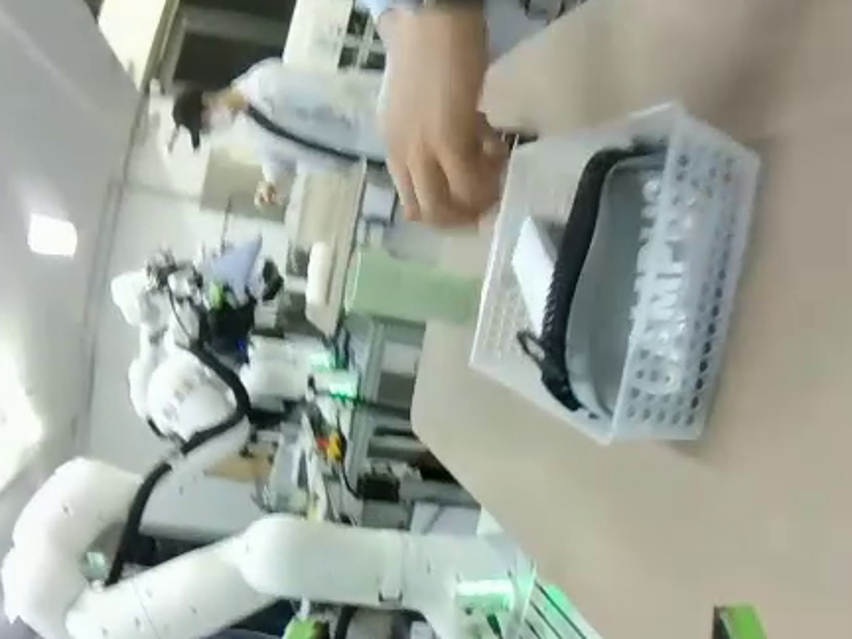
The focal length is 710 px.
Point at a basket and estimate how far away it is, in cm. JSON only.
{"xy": [693, 277], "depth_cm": 42.0}
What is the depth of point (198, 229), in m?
4.731
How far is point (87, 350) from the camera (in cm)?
450.7
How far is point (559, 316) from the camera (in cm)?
44.2
